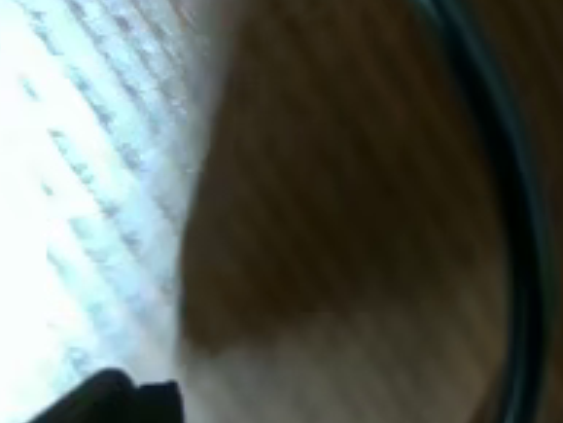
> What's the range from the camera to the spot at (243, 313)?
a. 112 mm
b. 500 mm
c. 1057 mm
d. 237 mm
a.
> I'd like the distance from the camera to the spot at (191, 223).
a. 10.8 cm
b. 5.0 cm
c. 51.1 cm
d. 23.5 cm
a.
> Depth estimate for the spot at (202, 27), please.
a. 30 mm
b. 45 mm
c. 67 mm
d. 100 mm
d.
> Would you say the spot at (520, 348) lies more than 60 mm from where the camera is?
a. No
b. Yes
b.
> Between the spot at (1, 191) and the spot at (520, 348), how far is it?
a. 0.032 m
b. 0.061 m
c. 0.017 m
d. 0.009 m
b.
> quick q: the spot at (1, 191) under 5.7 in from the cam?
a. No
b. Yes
b.
